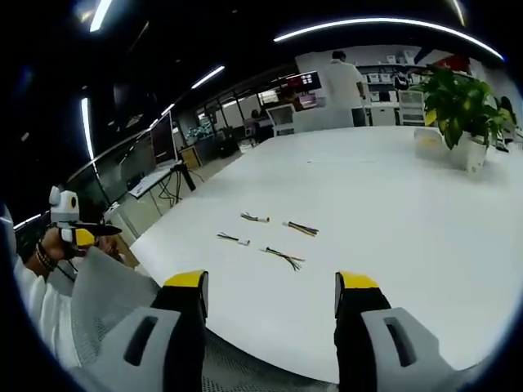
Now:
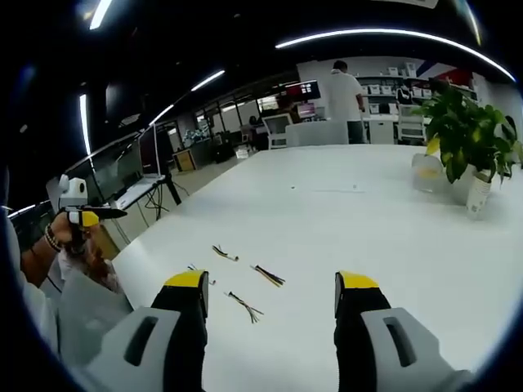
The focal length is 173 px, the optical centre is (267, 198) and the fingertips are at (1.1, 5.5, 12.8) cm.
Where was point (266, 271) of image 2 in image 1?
[299, 225]
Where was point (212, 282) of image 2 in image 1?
[246, 243]
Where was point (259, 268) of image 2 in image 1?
[292, 224]
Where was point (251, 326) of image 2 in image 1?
[293, 274]
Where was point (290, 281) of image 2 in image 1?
[322, 231]
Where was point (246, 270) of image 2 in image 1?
[279, 228]
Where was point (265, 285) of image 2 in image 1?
[301, 236]
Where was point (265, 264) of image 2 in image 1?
[295, 220]
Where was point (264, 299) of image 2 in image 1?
[302, 247]
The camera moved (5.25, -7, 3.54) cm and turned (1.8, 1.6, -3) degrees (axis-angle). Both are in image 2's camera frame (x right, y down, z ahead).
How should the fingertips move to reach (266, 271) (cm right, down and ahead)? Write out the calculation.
Same point in image 1: (299, 225)
Lens distortion: too large to triangulate
Depth ≈ 31.3 cm
Right of the camera ≈ -0.2 cm
Down from the camera ≈ 14.0 cm
From the fingertips = (right, down, depth) - fingertips = (-0.2, 14.0, 31.3) - (1.1, 5.5, 12.8) = (-1.3, 8.5, 18.5) cm
Is that point where the fingertips would close? no
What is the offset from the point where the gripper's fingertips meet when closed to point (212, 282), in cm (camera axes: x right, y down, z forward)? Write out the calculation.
Same point in image 1: (246, 243)
Lens distortion: too large to triangulate
Depth ≈ 31.3 cm
Right of the camera ≈ -11.5 cm
Down from the camera ≈ 17.2 cm
From the fingertips = (right, down, depth) - fingertips = (-11.5, 17.2, 31.3) - (1.1, 5.5, 12.8) = (-12.6, 11.7, 18.5) cm
Is that point where the fingertips would close? no
